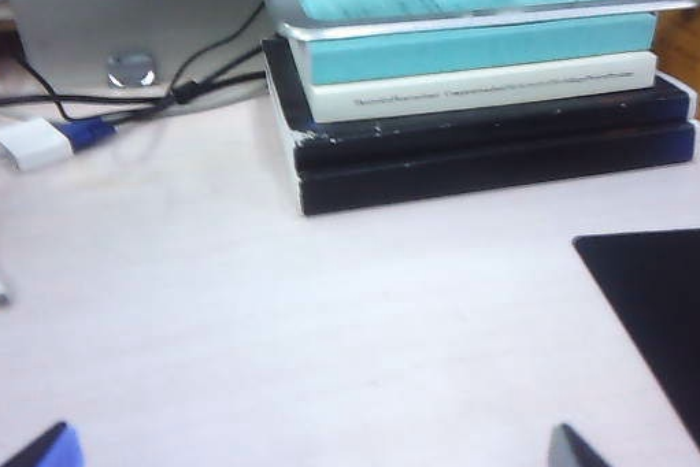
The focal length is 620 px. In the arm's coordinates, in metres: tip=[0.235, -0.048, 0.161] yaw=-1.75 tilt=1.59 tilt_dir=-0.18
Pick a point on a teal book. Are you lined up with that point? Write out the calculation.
Teal book: pixel (465, 55)
Spot straight below the gripper: below the image
Offset right in the image ≈ 0.064 m
Offset up in the image ≈ 0.343 m
Image right, in the arm's axes = (cos(yaw), sin(yaw)) = (cos(-1.75), sin(-1.75)) = (-0.178, -0.984)
Image up, in the arm's axes = (-sin(yaw), cos(yaw)) = (0.984, -0.178)
Move = offset right · image right + offset up · image up = 0.064 · (-0.178, -0.984) + 0.343 · (0.984, -0.178) = (0.326, -0.124) m
New position = tip + move = (0.235, -0.048) + (0.326, -0.124) = (0.561, -0.172) m
Length of the move = √(0.326² + (-0.124)²) = 0.349 m
Lined up (within 0.02 m)? 0.349 ≥ 0.02, so no
